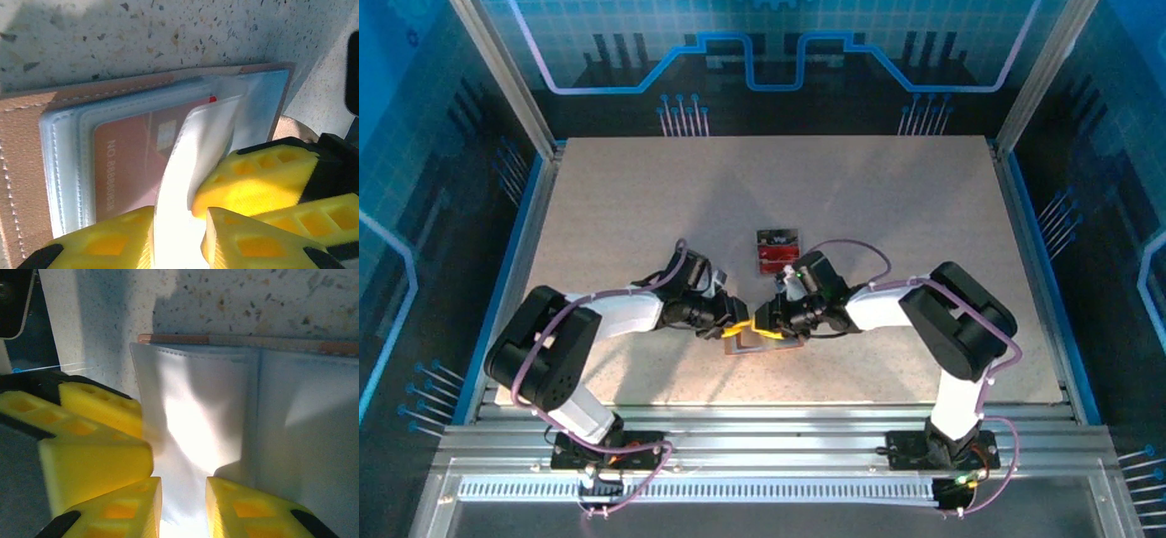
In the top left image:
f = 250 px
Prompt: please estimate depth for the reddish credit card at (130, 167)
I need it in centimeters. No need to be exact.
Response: 10 cm.

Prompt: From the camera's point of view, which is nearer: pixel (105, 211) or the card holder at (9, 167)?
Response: That would be the card holder at (9, 167).

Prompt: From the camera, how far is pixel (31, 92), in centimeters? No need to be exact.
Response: 6 cm from the camera.

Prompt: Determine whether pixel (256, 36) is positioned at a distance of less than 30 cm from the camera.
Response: yes

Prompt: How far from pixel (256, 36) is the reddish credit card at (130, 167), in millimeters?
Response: Just about 90 mm.

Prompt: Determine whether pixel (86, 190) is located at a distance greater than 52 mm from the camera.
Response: yes

